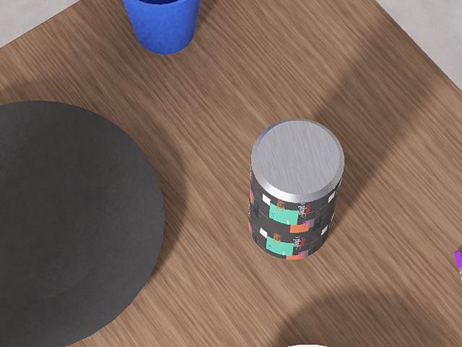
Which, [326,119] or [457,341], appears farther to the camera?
[326,119]

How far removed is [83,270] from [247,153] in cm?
16.6

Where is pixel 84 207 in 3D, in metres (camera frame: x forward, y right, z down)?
(0.891, -0.117, 0.027)

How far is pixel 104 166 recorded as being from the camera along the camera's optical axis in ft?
2.953

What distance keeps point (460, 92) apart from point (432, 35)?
0.899 m

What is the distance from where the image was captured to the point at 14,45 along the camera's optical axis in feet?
3.145

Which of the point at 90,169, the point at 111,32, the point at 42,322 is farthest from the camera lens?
the point at 111,32

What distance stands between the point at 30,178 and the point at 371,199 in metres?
0.277

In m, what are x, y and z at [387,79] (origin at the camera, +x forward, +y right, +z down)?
(0.946, 0.133, -0.080)

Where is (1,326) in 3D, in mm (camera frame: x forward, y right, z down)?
(841, -174, 116)

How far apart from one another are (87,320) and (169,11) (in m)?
0.250

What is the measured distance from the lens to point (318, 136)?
786 millimetres

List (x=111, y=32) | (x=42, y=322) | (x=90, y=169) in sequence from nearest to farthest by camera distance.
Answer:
(x=42, y=322)
(x=90, y=169)
(x=111, y=32)

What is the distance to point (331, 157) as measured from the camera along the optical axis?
0.779 metres

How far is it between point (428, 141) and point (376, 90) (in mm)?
63

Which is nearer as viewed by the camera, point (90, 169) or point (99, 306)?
point (99, 306)

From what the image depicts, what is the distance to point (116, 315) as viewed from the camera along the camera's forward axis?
0.839 m

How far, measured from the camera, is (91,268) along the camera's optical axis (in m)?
0.869

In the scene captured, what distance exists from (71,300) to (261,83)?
0.808 feet

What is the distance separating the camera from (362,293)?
0.865 metres

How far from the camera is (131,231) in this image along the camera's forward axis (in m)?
0.875

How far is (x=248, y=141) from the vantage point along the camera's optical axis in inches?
36.25

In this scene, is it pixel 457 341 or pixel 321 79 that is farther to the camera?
pixel 321 79
